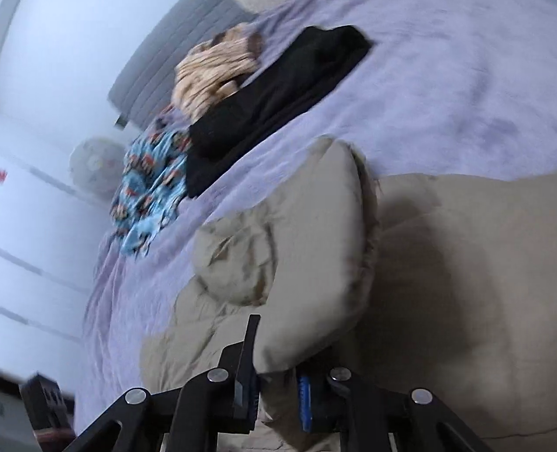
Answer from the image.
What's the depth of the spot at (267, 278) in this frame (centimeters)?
approx. 25.8 centimetres

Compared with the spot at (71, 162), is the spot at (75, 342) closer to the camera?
yep

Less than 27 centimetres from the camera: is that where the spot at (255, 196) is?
nope

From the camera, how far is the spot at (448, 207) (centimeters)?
approx. 16.8 centimetres

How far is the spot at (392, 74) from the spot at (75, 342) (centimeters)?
approx. 211.7 centimetres

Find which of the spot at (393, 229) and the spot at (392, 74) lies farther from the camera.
the spot at (392, 74)

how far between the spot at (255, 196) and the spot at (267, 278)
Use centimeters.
approx. 17.3 centimetres

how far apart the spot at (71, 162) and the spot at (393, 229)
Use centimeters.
approx. 227.6 centimetres

